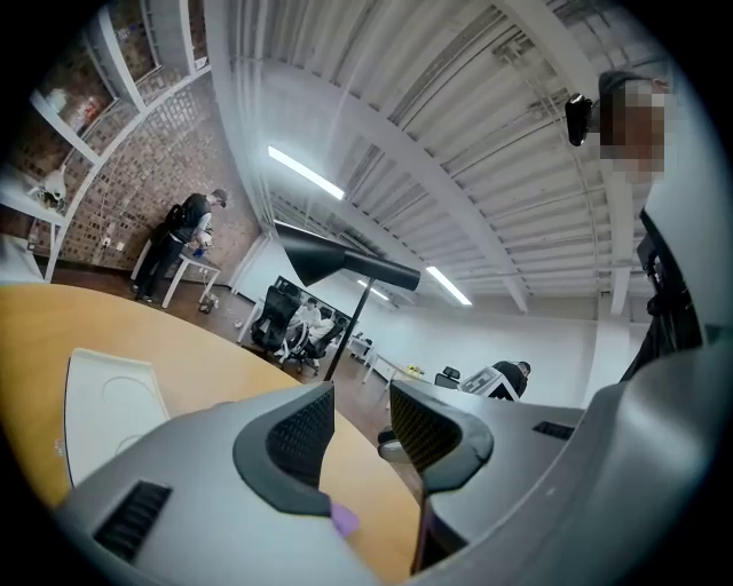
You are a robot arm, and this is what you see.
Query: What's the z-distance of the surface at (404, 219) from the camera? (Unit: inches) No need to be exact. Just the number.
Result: 106
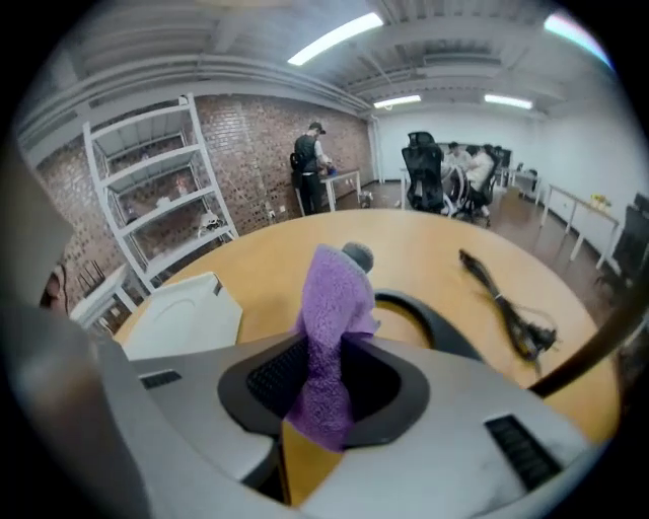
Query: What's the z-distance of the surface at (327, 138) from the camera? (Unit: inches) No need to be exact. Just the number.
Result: 111
